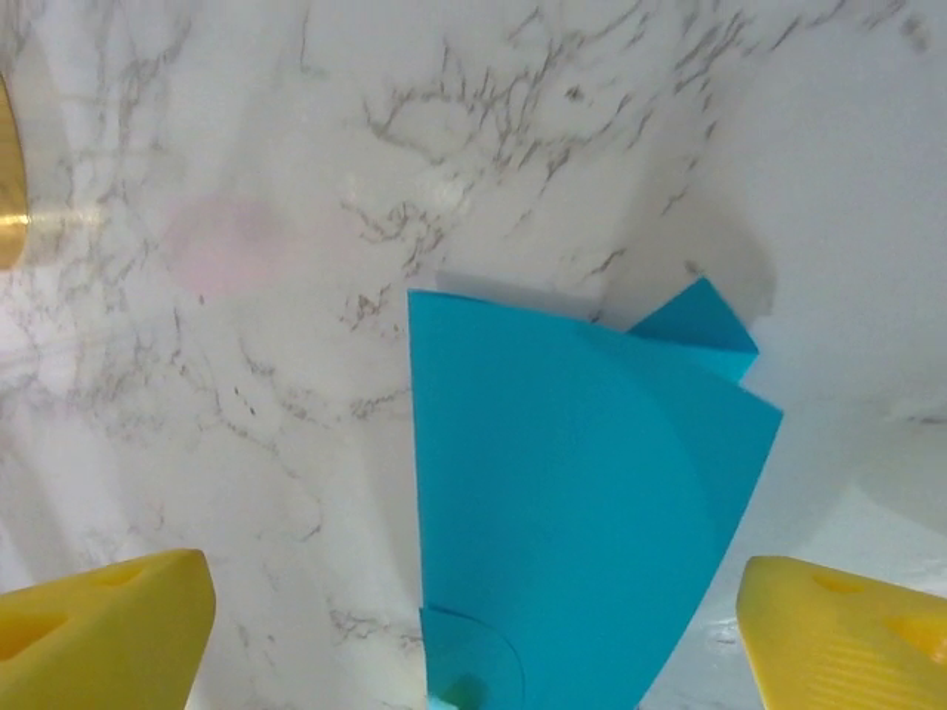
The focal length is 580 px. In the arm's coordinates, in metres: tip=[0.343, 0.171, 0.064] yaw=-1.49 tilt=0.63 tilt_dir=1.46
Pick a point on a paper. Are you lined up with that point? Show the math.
Paper: at (589, 454)
Where the gripper would land if it went straight down: (605, 465)
Offset right in the image: about -0.004 m
Offset up in the image: about 0.001 m
Image right, in the arm's axes = (cos(yaw), sin(yaw)) = (cos(-1.49), sin(-1.49)) = (0.081, -0.997)
Image up, in the arm's axes = (-sin(yaw), cos(yaw)) = (0.997, 0.081)
Move = offset right * image right + offset up * image up = -0.004 * (0.081, -0.997) + 0.001 * (0.997, 0.081) = (0.001, 0.004) m
Target = tip + move = (0.343, 0.171) + (0.001, 0.004) = (0.344, 0.175) m
Length of the move = sqrt(0.001^2 + 0.004^2) = 0.004 m
Lined up (within 0.02 m)? 0.004 < 0.02, so yes
